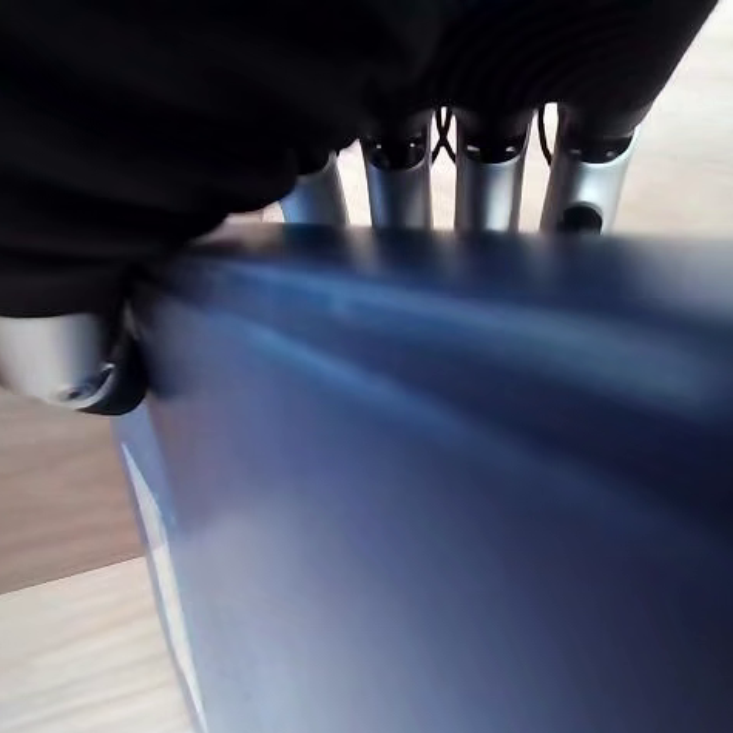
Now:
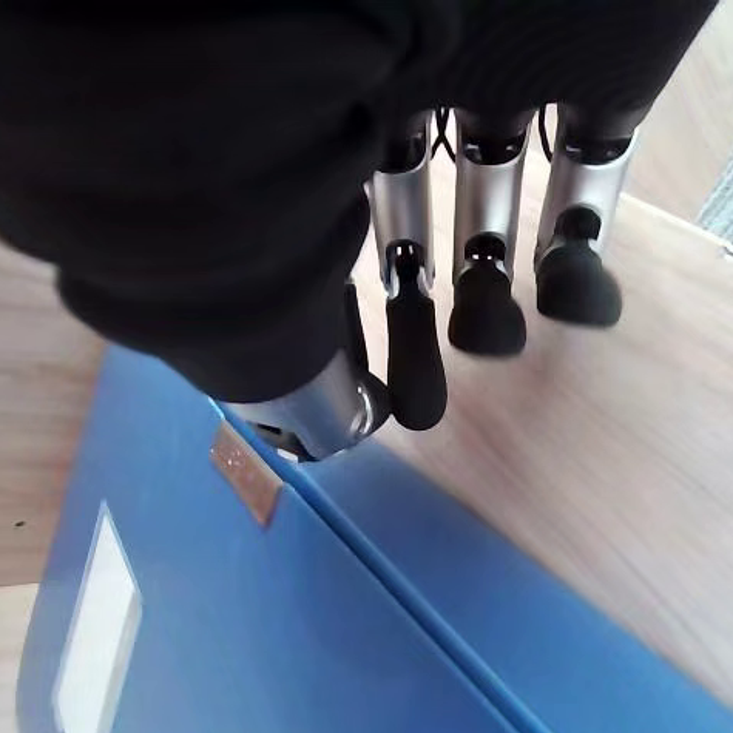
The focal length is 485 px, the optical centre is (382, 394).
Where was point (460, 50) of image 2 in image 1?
on the gripper
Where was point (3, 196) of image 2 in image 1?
on the gripper
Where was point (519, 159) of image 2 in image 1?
on the gripper
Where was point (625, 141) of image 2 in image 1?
on the gripper
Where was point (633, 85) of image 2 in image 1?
on the gripper
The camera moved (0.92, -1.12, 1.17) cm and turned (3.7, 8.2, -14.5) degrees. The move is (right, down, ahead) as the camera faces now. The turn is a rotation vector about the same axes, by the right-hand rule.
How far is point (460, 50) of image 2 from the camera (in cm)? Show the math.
In image 1: it moves with the camera, so can't triangulate
Depth by eye: about 6.1 cm
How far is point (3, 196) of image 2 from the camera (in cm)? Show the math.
In image 1: it moves with the camera, so can't triangulate
Depth by eye: about 4.8 cm
